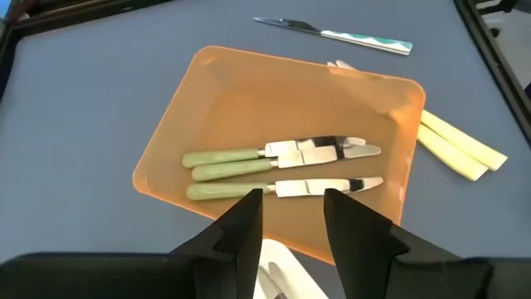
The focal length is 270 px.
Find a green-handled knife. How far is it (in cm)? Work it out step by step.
Location: (321, 154)
Opposite edges: (191, 175), (376, 146)
Size in the image = √((376 - 191)² + (175 - 146)²) = 187 px
True size ≈ 21.9 cm
Depth = focal length · true size / size in the image = 270 · 21.9 / 187 = 31.6 cm
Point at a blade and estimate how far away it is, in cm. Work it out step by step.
Location: (301, 187)
Opposite edges: (275, 189), (380, 184)
Size in the image = √((380 - 275)² + (189 - 184)²) = 105 px
True size ≈ 11.4 cm
Depth = focal length · true size / size in the image = 270 · 11.4 / 105 = 29.3 cm
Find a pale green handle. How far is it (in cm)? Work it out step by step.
Location: (212, 171)
Opposite edges: (191, 174), (271, 165)
Size in the image = √((271 - 191)² + (174 - 165)²) = 81 px
True size ≈ 9.6 cm
Depth = focal length · true size / size in the image = 270 · 9.6 / 81 = 32.0 cm
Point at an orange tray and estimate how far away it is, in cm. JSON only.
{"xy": [255, 99], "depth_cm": 35.8}
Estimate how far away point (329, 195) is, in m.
0.100
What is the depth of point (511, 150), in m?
0.283
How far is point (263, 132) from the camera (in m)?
0.340
